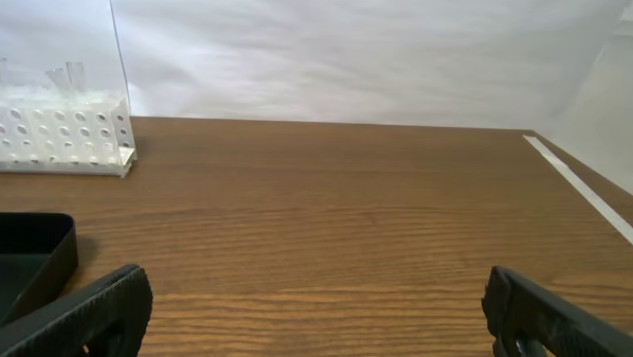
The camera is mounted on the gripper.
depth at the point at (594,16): 59.1 cm
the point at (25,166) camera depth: 41.3 cm
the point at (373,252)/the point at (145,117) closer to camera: the point at (373,252)
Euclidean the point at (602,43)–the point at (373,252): 61.4 cm
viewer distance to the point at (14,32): 50.2 cm
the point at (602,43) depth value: 62.0 cm
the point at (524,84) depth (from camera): 64.7 cm
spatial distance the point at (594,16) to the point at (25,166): 88.4 cm
